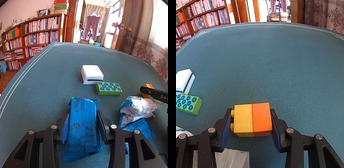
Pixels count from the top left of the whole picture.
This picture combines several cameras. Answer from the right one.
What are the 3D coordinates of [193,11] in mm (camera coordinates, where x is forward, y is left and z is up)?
(969, 962, 1106)

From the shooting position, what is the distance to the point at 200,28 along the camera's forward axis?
1182 mm

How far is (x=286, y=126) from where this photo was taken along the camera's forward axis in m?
0.08

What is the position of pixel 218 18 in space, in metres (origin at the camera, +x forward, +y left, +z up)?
(1.057, 0.537, 0.878)

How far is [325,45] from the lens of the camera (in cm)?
23.7

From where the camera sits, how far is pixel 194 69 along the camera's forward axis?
0.21 m

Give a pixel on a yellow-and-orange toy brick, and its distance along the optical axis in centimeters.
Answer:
(252, 119), 9.6 centimeters

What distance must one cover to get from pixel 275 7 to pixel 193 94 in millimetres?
2810

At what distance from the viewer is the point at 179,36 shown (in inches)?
52.64

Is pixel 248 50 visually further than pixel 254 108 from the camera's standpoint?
Yes

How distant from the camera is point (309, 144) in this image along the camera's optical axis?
65 millimetres

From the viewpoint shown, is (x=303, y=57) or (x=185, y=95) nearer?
(x=185, y=95)

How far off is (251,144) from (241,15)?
1.45 metres

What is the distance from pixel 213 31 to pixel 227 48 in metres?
0.22

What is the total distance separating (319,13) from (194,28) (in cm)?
168.4

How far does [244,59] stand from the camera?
0.706 feet

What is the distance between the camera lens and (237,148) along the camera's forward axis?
0.346 ft
